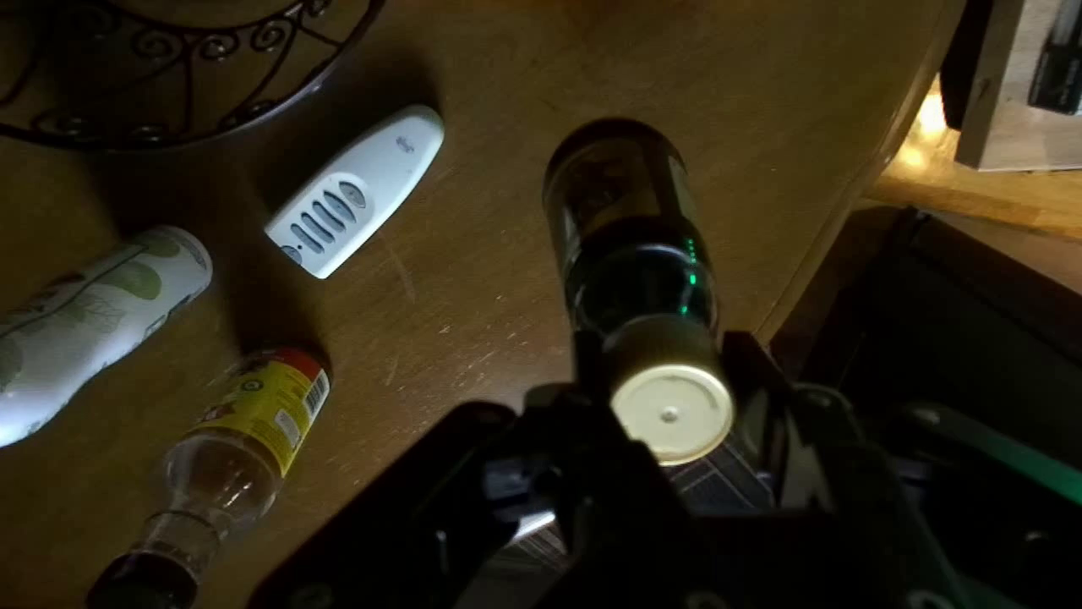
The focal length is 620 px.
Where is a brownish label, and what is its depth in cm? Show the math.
Pixel: (611, 179)
Endpoints: (552, 214), (648, 167)
Apparent size = sqrt((648 - 552)^2 + (214 - 167)^2) = 107 px
Real size: about 3.9 cm
Distance from the camera = focal length * real size / apparent size = 620 * 3.9 / 107 = 22.6 cm
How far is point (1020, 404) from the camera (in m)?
0.853
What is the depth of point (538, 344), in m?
0.450
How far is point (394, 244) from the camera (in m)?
0.414
